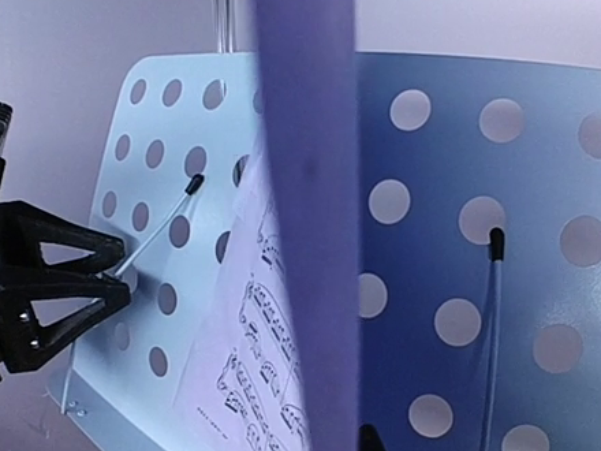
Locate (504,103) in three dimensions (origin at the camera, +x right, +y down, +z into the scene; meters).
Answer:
(0.085, -0.051, 0.176)

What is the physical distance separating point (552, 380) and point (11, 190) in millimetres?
720

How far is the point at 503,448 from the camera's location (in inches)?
6.41

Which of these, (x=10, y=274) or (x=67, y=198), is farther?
(x=67, y=198)

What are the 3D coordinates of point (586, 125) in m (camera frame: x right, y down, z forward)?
(0.113, -0.039, 0.156)

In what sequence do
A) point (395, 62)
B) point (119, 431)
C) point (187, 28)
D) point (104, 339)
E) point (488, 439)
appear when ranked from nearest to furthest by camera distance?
point (488, 439) → point (395, 62) → point (119, 431) → point (104, 339) → point (187, 28)

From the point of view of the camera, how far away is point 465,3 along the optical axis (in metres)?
0.520

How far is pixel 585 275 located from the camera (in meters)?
0.153

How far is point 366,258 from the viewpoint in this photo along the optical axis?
206mm

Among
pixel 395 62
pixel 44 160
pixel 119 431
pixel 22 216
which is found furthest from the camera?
pixel 44 160

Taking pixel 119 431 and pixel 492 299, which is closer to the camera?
pixel 492 299

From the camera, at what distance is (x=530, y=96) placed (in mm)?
170

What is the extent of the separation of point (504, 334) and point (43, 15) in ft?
2.454

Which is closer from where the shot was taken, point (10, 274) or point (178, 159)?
point (10, 274)

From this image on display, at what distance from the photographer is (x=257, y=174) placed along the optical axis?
0.245 metres

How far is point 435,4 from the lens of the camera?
54.8 centimetres

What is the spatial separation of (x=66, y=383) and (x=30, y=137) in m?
0.458

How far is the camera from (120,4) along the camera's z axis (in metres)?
0.692

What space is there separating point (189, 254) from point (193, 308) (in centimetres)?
3.1

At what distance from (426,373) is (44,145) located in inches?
26.60

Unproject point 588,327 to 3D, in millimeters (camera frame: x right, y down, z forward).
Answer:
(108, 41, 150)

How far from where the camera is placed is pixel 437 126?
7.56 inches

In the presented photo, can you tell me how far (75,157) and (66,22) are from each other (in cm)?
22.0
